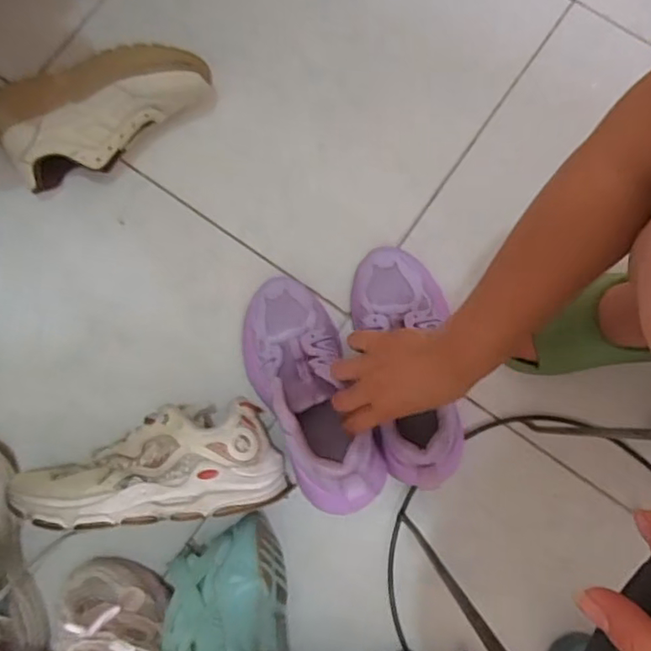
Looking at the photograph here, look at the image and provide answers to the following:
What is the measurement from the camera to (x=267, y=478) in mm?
557

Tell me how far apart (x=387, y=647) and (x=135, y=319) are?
0.46 meters

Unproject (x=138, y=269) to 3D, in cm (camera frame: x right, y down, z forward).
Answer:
(-22.0, -6.6, 68.0)

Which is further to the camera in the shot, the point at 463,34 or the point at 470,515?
the point at 463,34

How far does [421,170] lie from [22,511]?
555 millimetres

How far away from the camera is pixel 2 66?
2.501ft

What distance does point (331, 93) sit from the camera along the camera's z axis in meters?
0.69

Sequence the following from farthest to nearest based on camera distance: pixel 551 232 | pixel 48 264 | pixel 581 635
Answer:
pixel 48 264 > pixel 581 635 > pixel 551 232

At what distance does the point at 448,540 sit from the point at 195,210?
46.6cm

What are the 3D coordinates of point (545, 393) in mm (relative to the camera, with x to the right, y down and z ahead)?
(241, 74, 620)

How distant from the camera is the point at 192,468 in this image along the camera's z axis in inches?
21.69

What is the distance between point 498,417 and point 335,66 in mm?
457

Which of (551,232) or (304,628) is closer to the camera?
(551,232)

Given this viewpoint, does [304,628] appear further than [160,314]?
No

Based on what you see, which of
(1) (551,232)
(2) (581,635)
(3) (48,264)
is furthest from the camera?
(3) (48,264)

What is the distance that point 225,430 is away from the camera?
1.822 ft

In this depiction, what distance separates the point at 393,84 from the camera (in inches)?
27.22

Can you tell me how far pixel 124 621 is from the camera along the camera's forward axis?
535mm

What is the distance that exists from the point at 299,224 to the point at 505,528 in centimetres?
40.7

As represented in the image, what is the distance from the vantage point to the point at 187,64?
2.024ft

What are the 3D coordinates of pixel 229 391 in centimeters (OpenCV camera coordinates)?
(-10.9, 7.5, 65.1)

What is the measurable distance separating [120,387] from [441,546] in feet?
1.30

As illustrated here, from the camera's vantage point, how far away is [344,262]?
0.67 meters
